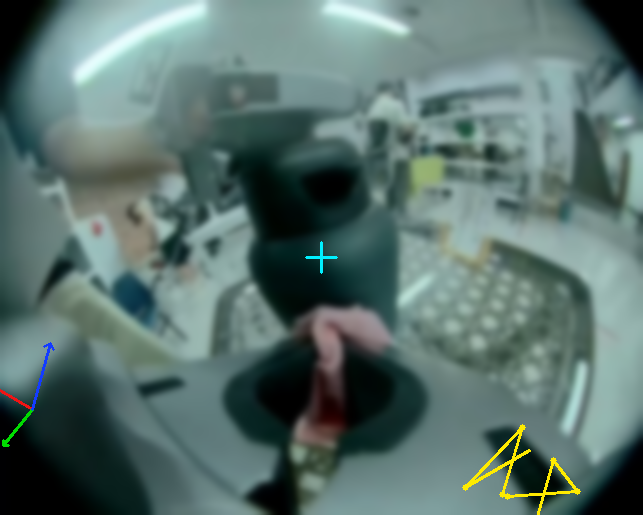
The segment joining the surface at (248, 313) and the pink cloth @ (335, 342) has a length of 294 mm.
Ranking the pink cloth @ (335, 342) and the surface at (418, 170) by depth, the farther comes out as the surface at (418, 170).
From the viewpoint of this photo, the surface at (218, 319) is 305 mm away.
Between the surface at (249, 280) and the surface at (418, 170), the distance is 2198 mm.
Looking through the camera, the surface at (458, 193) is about 232 mm away.
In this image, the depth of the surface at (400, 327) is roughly 201 mm.
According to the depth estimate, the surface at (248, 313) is 314 mm from the camera.
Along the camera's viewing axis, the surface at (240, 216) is 826 mm out.
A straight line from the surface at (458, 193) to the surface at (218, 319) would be 566 mm long.
